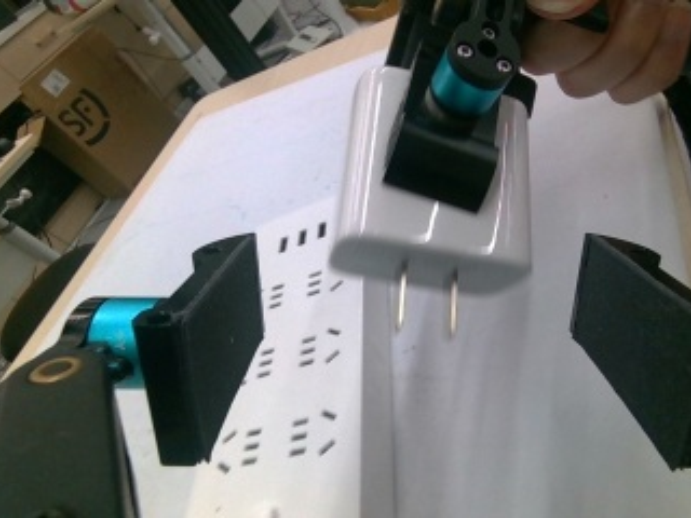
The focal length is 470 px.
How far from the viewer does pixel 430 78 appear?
0.127 meters

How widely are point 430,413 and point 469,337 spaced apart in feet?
0.134

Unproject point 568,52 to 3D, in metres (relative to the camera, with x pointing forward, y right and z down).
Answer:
(0.160, 0.079, -0.073)

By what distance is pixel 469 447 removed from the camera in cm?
19.2

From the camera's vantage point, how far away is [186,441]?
0.259 feet

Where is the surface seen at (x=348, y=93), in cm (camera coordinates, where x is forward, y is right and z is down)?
(45.1, 0.4, -15.9)

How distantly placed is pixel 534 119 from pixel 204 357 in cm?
28.2

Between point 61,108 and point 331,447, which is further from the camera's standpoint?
point 61,108

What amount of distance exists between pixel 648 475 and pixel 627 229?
4.40 inches

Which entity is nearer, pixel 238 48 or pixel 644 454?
pixel 644 454

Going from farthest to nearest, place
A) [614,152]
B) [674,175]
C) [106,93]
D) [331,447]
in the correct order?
1. [106,93]
2. [614,152]
3. [674,175]
4. [331,447]

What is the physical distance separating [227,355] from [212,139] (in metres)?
0.509

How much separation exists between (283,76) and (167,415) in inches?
21.96

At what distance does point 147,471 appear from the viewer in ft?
0.913

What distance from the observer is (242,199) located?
1.399 ft

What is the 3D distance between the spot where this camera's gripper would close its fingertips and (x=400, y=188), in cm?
3.1

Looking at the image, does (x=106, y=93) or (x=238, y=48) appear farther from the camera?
(x=106, y=93)

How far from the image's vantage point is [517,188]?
0.131 metres

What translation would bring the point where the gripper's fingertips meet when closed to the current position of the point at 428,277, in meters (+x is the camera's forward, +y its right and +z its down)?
(0.020, 0.007, -0.002)

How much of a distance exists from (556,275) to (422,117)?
0.134 meters

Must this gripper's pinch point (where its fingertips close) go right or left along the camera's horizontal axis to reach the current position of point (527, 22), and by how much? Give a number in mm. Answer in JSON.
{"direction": "right", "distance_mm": 47}

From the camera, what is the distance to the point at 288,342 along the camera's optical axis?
0.794 ft

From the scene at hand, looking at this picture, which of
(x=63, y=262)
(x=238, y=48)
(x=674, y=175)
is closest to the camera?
(x=674, y=175)

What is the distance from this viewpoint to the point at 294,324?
0.813ft

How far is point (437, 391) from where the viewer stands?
8.48 inches

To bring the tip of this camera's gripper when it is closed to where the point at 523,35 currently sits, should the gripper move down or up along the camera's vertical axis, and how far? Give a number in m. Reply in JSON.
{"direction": "up", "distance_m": 0.087}

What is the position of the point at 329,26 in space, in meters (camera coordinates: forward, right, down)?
(2.278, -0.075, -1.127)
